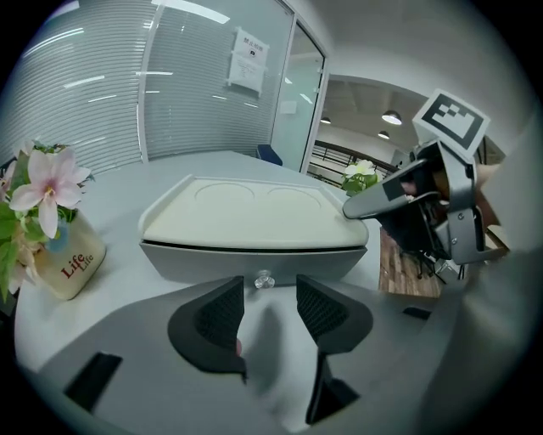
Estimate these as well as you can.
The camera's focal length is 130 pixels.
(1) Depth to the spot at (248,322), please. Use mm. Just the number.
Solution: 106
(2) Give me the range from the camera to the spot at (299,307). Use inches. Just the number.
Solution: 3.5
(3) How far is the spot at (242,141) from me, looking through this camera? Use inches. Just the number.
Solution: 38.7
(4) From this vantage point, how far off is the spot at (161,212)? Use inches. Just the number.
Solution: 4.5
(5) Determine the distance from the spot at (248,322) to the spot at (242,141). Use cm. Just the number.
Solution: 116.5
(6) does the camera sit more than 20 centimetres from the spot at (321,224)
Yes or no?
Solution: No
